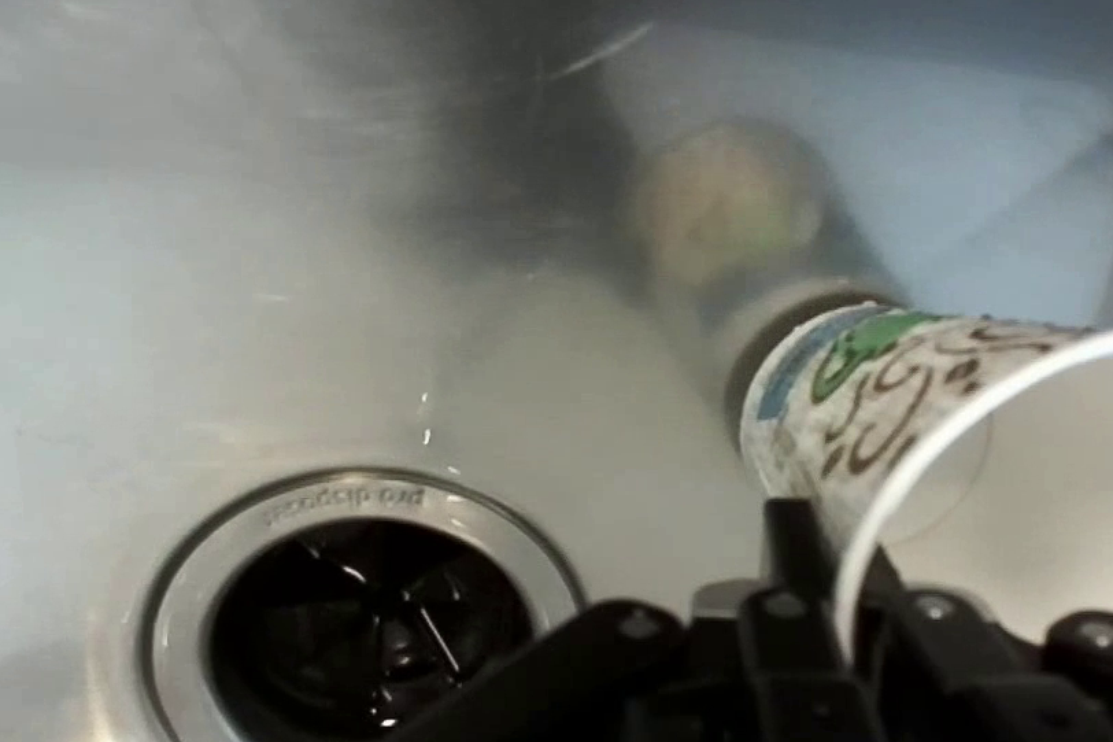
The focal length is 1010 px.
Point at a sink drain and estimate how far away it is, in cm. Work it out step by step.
Location: (348, 593)
Edge pixels: (164, 718), (491, 501)
Apparent size = √((491 - 164)² + (718 - 501)²) = 392 px
Physical size ≈ 10.6 cm
Distance = focal length · physical size / apparent size = 1010 · 10.6 / 392 = 27.3 cm
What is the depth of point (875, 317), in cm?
21.5
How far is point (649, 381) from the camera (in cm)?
24.9
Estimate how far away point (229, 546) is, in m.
0.252
